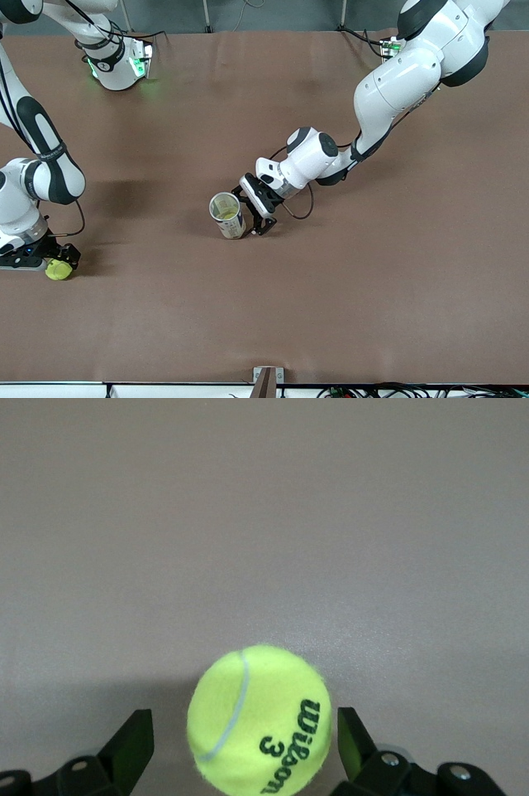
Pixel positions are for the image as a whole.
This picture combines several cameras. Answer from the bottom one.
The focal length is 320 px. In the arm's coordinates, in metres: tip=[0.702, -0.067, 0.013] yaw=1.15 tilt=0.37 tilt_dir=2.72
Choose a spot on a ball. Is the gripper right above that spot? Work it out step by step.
Ball: at (260, 722)
Going straight down, the gripper lands at: (245, 714)
Error right in the picture ≈ 0.009 m
Error up in the picture ≈ 0.002 m
Picture right, in the arm's axes = (cos(yaw), sin(yaw)) = (cos(1.15), sin(1.15)) = (0.408, 0.913)
Picture up, in the arm's axes = (-sin(yaw), cos(yaw)) = (-0.913, 0.408)
Move = error right × picture right + error up × picture up = 0.009 × (0.408, 0.913) + 0.002 × (-0.913, 0.408) = (0.002, 0.009) m
New position = tip + move = (0.702, -0.067) + (0.002, 0.009) = (0.704, -0.058) m
Distance to move = √(0.002² + 0.009²) = 0.009 m
Lined up (within 0.02 m)? 0.009 < 0.02, so yes
